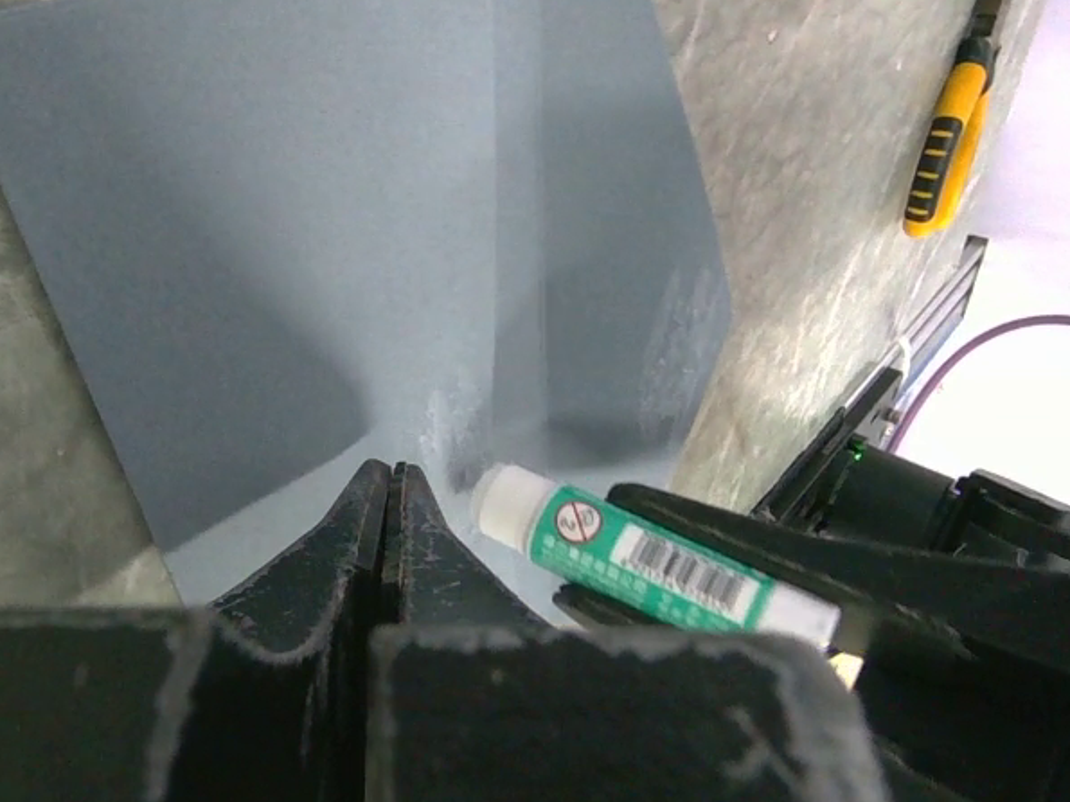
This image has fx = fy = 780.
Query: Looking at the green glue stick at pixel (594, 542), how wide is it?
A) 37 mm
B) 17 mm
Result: B
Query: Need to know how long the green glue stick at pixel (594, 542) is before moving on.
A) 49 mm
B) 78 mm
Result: B
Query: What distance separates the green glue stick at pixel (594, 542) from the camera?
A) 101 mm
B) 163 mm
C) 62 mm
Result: B
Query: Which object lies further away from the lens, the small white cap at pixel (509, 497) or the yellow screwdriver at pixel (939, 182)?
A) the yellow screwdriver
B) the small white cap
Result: A
